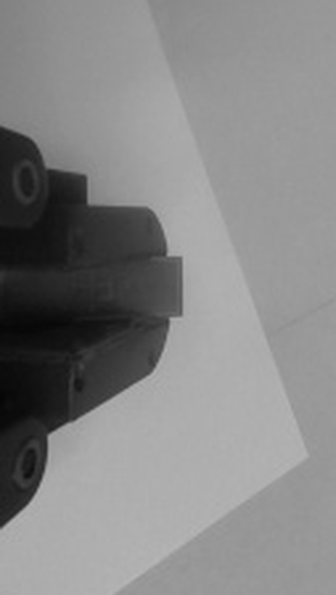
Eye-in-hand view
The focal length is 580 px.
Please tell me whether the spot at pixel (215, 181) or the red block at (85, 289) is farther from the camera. spot at pixel (215, 181)
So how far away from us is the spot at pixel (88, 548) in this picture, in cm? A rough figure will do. 14
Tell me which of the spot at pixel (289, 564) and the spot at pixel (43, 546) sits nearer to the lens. spot at pixel (43, 546)
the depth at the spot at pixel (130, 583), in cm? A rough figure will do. 15
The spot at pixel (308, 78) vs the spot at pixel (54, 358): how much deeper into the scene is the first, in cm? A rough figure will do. 8
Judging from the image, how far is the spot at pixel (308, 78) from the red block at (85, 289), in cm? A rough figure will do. 10
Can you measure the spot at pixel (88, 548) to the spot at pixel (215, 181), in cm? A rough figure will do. 10
